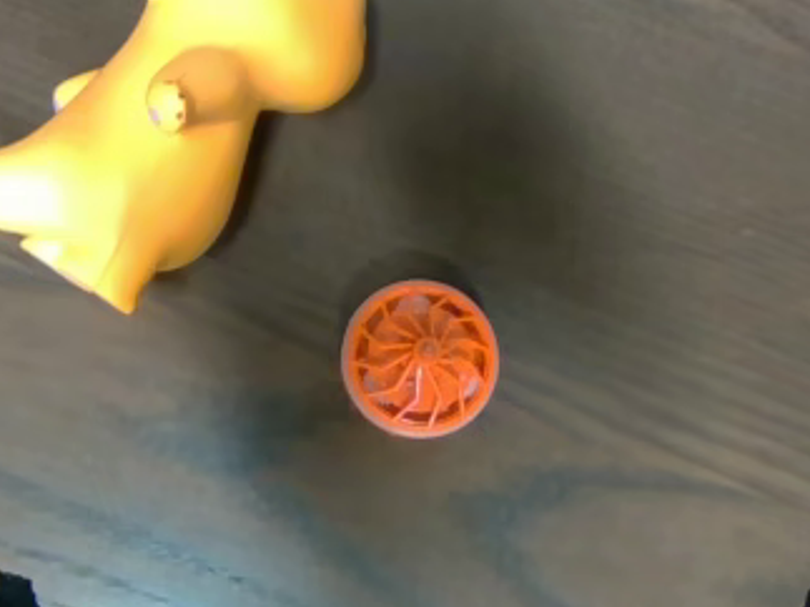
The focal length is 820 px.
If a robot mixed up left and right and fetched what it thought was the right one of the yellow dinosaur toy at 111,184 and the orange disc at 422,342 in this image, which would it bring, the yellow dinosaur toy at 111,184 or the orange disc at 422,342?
the yellow dinosaur toy
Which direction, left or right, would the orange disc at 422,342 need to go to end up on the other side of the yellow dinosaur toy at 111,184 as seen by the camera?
left
